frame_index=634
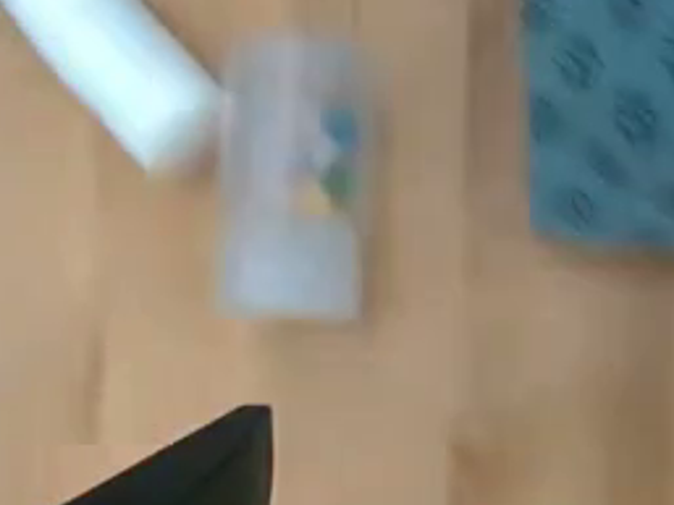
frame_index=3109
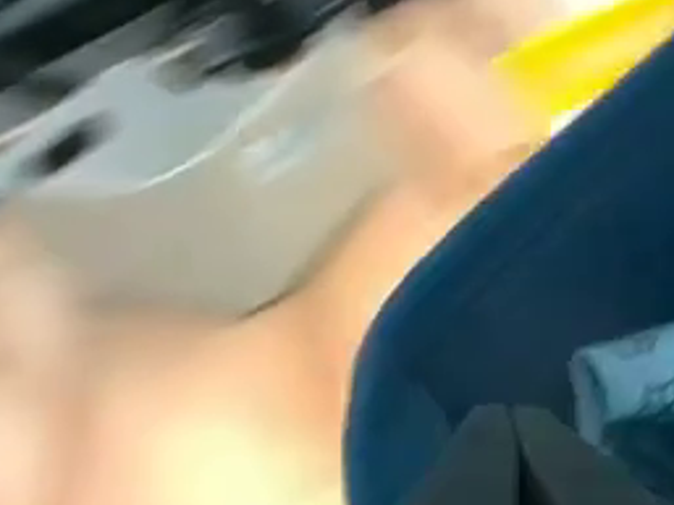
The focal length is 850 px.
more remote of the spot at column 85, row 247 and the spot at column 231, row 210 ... the spot at column 85, row 247
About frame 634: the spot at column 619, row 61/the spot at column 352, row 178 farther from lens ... the spot at column 352, row 178
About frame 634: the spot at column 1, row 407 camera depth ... 0.238 meters
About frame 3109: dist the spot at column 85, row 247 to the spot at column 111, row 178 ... 0.105 meters
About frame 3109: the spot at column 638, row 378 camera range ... 0.151 meters
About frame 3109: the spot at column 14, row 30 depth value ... 0.985 meters
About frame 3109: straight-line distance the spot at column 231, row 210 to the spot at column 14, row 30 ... 0.723 meters
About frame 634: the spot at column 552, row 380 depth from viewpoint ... 0.189 meters
